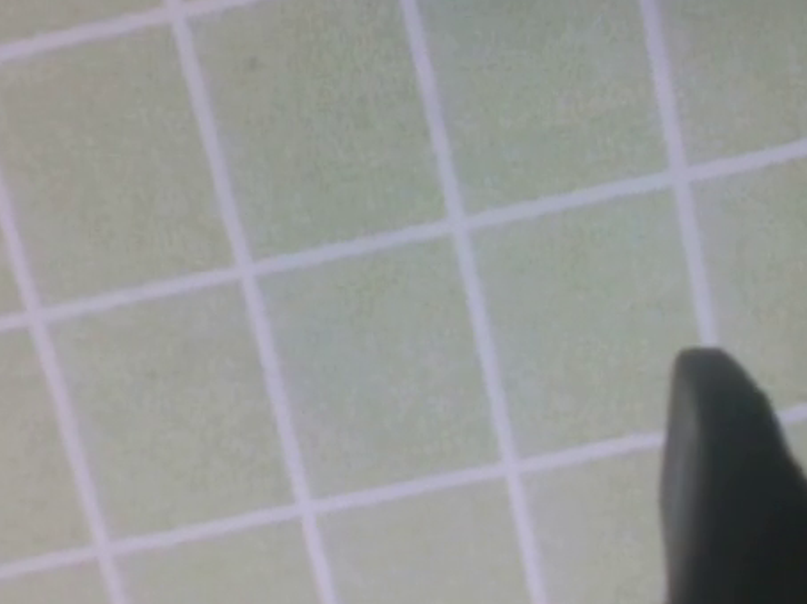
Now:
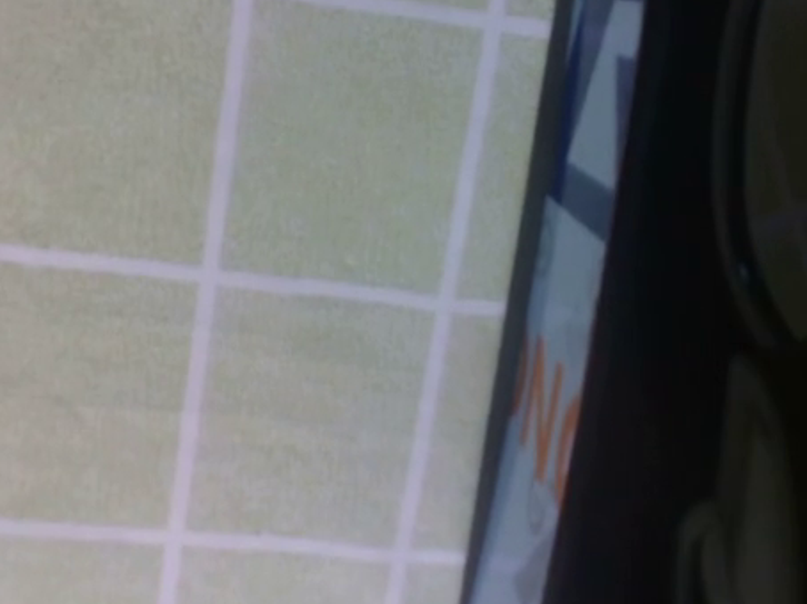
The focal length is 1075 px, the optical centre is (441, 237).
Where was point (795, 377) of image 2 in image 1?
on the gripper
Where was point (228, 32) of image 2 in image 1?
out of view
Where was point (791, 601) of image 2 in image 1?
on the gripper
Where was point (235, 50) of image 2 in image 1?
out of view
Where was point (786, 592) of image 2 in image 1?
on the gripper
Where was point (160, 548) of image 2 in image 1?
out of view
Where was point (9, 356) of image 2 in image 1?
out of view
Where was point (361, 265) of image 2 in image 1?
out of view
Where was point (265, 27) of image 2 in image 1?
out of view
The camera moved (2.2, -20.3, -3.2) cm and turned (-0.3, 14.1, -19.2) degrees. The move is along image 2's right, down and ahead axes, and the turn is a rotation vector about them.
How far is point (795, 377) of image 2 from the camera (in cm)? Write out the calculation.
Match in image 1: it moves with the camera, so can't triangulate
Depth ≈ 10.9 cm
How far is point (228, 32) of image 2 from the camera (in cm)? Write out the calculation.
Match in image 1: out of view, so can't triangulate
Depth ≈ 17.2 cm
